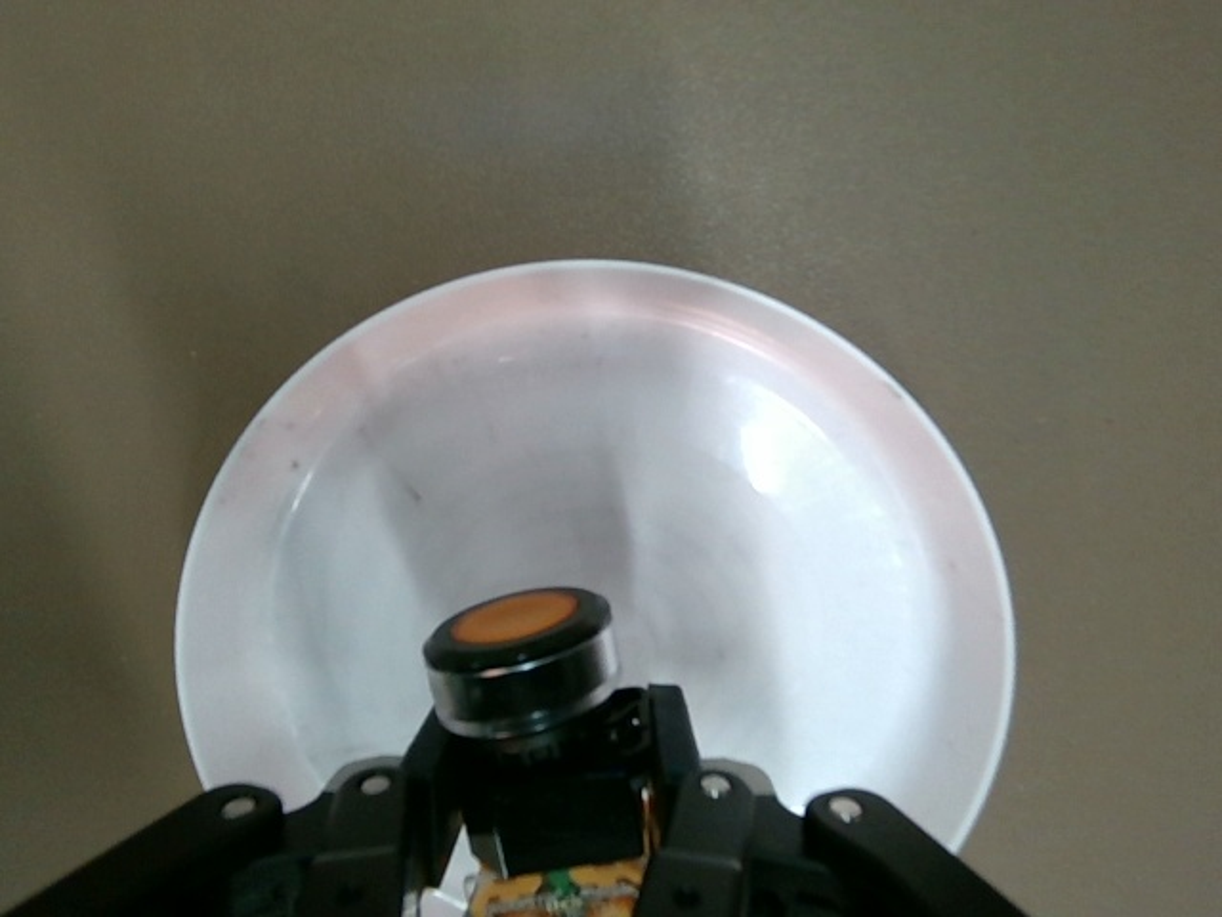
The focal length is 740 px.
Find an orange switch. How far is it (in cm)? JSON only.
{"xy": [520, 660], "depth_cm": 12.3}
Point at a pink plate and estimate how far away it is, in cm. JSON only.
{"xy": [764, 497], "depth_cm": 16.9}
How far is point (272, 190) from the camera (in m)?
0.162
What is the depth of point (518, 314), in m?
0.157
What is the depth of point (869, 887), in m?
0.095
